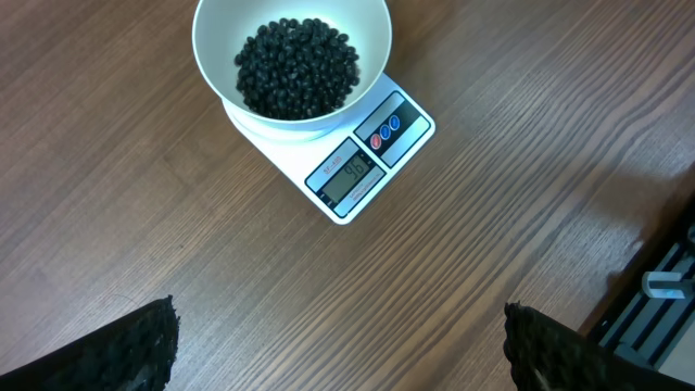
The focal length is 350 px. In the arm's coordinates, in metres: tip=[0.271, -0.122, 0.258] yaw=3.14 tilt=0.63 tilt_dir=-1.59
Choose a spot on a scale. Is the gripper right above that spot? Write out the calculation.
Scale: pixel (341, 162)
Where the gripper would land: (345, 275)
Offset right in the image ≈ -0.004 m
Offset up in the image ≈ 0.114 m
Image right, in the arm's axes = (cos(yaw), sin(yaw)) = (cos(3.14), sin(3.14)) = (-1.000, 0.002)
Image up, in the arm's axes = (-sin(yaw), cos(yaw)) = (-0.002, -1.000)
Move = offset right × image right + offset up × image up = -0.004 × (-1.000, 0.002) + 0.114 × (-0.002, -1.000) = (0.004, -0.114) m
Target = tip + move = (0.271, -0.122) + (0.004, -0.114) = (0.275, -0.236) m
Distance to move = √(0.004² + (-0.114)²) = 0.114 m
Lined up (within 0.02 m)? 0.114 ≥ 0.02, so no
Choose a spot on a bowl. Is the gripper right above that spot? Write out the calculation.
Bowl: pixel (228, 20)
Where the gripper would land: (345, 275)
Offset right in the image ≈ -0.109 m
Offset up in the image ≈ 0.235 m
Image right, in the arm's axes = (cos(yaw), sin(yaw)) = (cos(3.14), sin(3.14)) = (-1.000, 0.002)
Image up, in the arm's axes = (-sin(yaw), cos(yaw)) = (-0.002, -1.000)
Move = offset right × image right + offset up × image up = -0.109 × (-1.000, 0.002) + 0.235 × (-0.002, -1.000) = (0.109, -0.235) m
Target = tip + move = (0.271, -0.122) + (0.109, -0.235) = (0.380, -0.357) m
Distance to move = √(0.109² + (-0.235)²) = 0.259 m
Lined up (within 0.02 m)? 0.259 ≥ 0.02, so no
